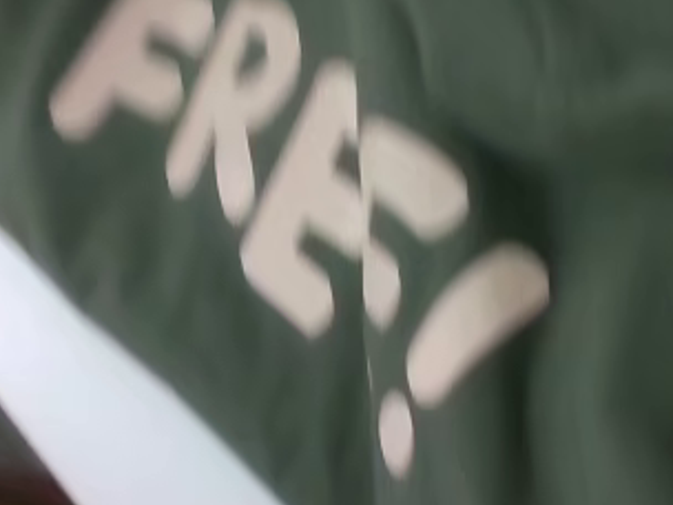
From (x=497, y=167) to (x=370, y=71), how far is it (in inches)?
1.66

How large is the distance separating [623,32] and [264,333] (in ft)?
0.373

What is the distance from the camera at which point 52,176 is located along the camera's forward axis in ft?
1.248

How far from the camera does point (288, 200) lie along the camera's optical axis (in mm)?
319

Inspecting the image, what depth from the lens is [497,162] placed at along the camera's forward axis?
270 millimetres

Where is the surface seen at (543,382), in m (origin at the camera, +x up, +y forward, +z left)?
(-0.025, 0.258, -0.040)

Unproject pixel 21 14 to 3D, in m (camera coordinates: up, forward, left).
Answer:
(0.071, 0.403, 0.093)

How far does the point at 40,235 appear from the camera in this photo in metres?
0.374

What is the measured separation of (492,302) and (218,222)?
3.78 inches

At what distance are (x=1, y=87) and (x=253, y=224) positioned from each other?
0.120 metres

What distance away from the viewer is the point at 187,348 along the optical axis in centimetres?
33.1

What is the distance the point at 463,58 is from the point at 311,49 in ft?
0.176

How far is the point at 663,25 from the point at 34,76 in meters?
0.203

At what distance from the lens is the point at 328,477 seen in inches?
11.94

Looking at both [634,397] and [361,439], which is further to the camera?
[361,439]

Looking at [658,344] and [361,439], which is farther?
[361,439]

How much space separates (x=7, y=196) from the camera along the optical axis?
0.388m

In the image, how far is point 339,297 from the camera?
30.5 cm

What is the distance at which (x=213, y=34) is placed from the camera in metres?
0.345

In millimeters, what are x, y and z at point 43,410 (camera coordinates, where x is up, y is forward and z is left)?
(-44, 375, 80)
